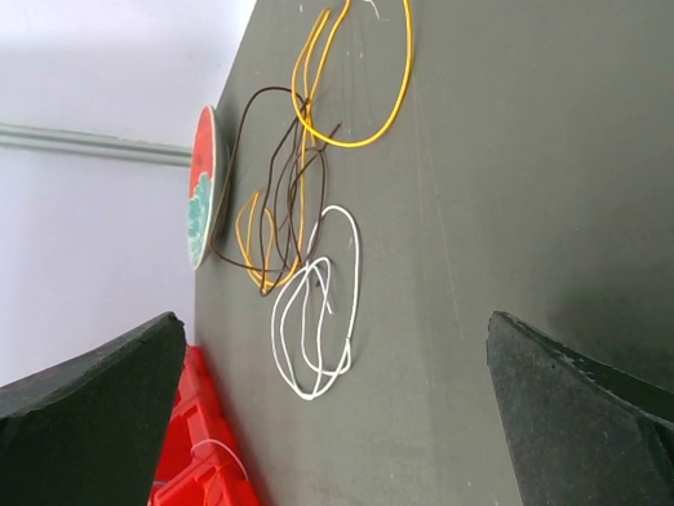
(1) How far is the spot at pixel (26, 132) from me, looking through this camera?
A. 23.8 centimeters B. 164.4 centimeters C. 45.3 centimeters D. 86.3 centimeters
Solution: D
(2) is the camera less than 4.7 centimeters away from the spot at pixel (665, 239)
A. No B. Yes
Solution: A
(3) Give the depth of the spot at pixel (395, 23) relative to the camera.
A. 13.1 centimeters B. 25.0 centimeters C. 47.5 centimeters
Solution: B
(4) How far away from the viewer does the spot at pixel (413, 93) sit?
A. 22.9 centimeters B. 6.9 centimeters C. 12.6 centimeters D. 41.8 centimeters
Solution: A
